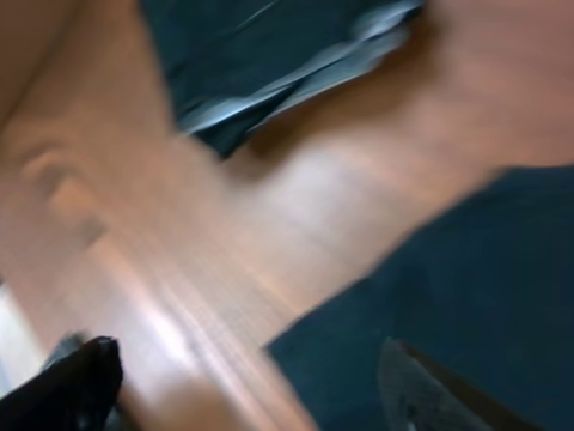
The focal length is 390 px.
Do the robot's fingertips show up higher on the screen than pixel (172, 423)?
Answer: Yes
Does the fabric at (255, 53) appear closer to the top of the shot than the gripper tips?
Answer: Yes
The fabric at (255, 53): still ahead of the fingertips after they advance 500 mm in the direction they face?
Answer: No
